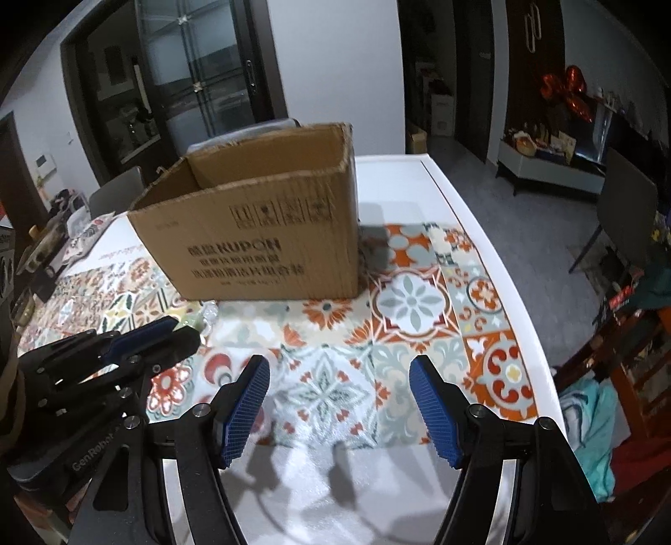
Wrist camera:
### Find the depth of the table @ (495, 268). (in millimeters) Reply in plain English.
Along the camera's viewing axis, the table @ (495, 268) is 284 mm out.

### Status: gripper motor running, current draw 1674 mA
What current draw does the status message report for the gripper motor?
1674 mA

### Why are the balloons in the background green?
They're red, not green.

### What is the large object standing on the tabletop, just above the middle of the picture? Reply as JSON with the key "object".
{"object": "cardboard box"}

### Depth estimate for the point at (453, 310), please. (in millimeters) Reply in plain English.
Relative to the camera, the point at (453, 310) sits at a depth of 257 mm.

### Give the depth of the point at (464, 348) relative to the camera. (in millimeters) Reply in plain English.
By my estimate, the point at (464, 348) is 227 mm from the camera.

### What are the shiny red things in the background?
They look like shiny red foil balloons.

